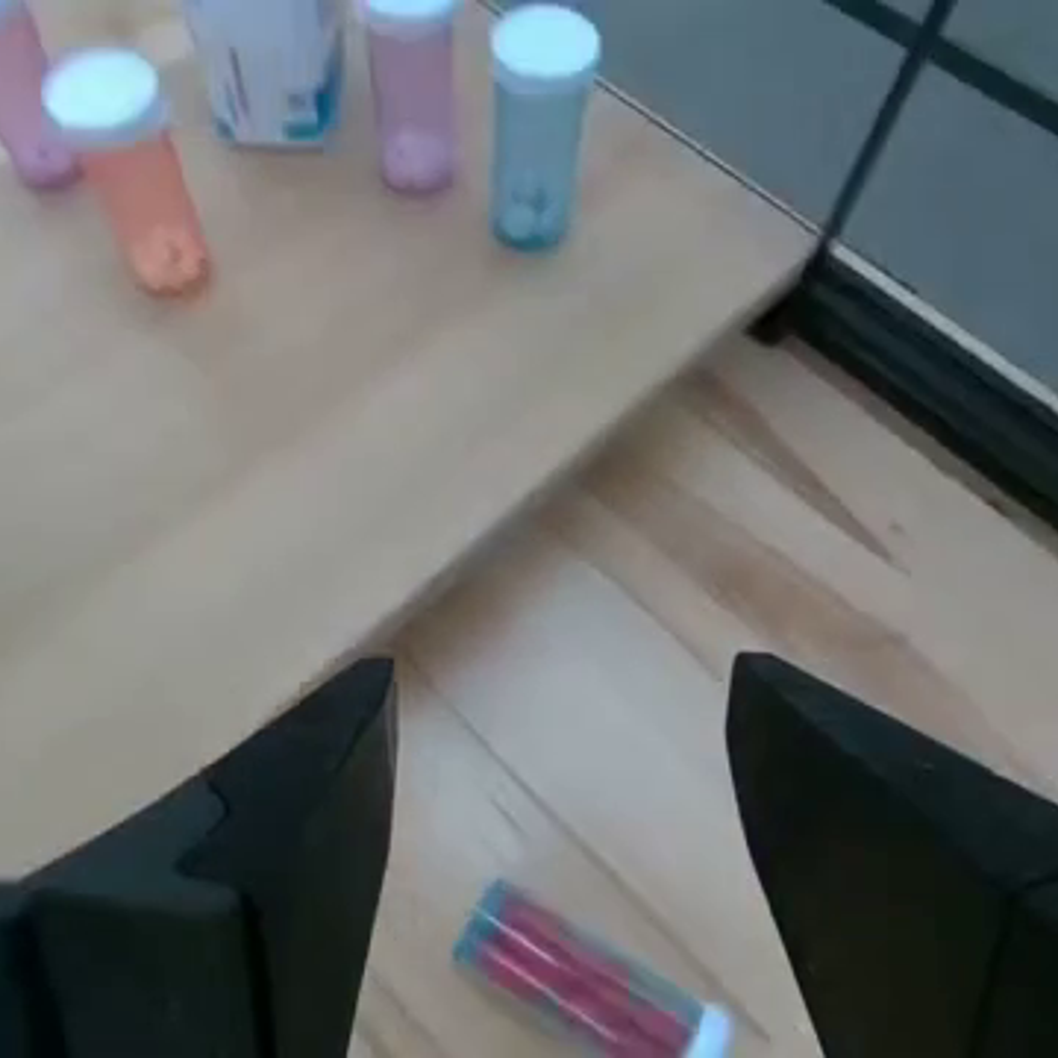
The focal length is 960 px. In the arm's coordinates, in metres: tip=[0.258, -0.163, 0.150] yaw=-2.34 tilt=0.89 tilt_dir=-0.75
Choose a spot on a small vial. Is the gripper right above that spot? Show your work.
Small vial: pixel (533, 201)
Going straight down, the gripper lands at: (534, 908)
Gap right in the picture ≈ 0.003 m
Gap up in the picture ≈ 0.177 m
Picture right, in the arm's axes = (cos(yaw), sin(yaw)) = (cos(-2.34), sin(-2.34)) = (-0.696, -0.718)
Picture up, in the arm's axes = (-sin(yaw), cos(yaw)) = (0.718, -0.696)
Move = gap right · picture right + gap up · picture up = 0.003 · (-0.696, -0.718) + 0.177 · (0.718, -0.696) = (0.125, -0.125) m
Target = tip + move = (0.258, -0.163) + (0.125, -0.125) = (0.383, -0.288) m
Distance to move = √(0.125² + (-0.125)²) = 0.177 m
Lined up (within 0.02 m)? 0.177 ≥ 0.02, so no
